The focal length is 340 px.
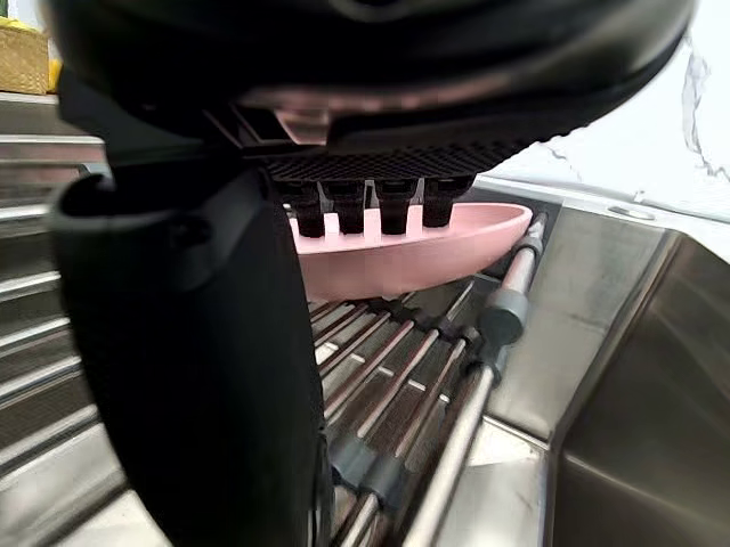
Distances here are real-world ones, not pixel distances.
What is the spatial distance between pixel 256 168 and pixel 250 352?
3.0 cm

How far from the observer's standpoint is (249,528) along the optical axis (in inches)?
2.42

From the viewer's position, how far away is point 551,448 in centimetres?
30.2

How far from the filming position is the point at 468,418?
0.12 meters

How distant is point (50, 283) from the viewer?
0.21 metres

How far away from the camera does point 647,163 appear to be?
12.99 inches

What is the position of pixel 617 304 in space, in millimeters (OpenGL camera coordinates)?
(170, -20, -238)

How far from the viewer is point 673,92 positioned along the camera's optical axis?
12.09 inches

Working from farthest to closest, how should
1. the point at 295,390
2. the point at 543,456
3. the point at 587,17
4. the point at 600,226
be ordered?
1. the point at 543,456
2. the point at 600,226
3. the point at 295,390
4. the point at 587,17

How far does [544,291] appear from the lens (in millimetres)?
256

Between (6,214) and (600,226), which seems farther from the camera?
(600,226)

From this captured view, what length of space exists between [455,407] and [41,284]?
0.830 ft

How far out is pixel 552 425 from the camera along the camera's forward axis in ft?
0.97

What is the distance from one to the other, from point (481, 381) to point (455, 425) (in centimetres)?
2.4

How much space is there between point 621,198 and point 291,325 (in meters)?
0.40

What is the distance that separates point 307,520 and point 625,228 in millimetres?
256

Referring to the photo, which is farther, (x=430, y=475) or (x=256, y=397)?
(x=430, y=475)

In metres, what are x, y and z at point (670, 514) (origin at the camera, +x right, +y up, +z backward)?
(0.204, -0.163, -0.228)

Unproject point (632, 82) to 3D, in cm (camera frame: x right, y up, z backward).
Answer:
(3.7, 2.7, -4.8)

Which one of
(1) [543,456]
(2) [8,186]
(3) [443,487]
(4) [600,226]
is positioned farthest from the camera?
(1) [543,456]

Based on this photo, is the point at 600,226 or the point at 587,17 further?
the point at 600,226

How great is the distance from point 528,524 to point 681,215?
310 mm

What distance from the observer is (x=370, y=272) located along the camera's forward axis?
123 mm
